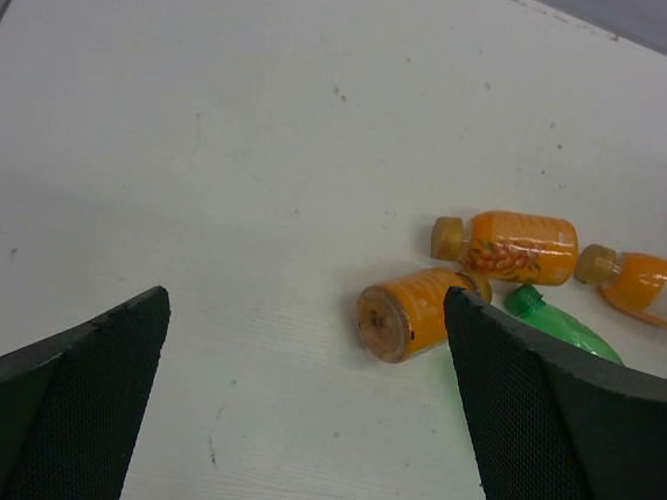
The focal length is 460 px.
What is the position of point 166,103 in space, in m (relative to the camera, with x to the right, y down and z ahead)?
(-0.149, -0.131, 0.400)

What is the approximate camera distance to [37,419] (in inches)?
3.27

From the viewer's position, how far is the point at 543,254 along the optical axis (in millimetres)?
392

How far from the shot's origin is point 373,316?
1.185ft

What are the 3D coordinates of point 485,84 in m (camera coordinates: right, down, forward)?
(0.172, -0.188, 0.514)

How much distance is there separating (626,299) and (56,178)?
527mm

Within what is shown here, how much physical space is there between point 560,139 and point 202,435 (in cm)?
48.5

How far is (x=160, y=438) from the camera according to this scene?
33.0 cm

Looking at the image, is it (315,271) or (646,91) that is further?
(646,91)

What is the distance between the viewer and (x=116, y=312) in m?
0.121

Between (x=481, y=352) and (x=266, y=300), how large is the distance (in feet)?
0.919

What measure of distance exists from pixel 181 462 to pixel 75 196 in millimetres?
220

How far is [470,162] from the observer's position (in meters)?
0.478

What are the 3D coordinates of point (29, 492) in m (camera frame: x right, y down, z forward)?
(-0.055, 0.044, 0.081)

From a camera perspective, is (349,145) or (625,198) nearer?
(349,145)

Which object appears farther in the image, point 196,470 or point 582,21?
point 582,21

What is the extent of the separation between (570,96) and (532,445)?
570mm

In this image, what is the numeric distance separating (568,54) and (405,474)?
0.528 metres

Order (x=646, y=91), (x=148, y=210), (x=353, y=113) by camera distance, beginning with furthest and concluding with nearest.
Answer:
1. (x=646, y=91)
2. (x=353, y=113)
3. (x=148, y=210)

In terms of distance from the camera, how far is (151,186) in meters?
0.376

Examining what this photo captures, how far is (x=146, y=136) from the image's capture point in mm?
386

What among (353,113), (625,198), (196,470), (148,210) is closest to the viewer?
(196,470)

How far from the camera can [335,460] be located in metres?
0.362
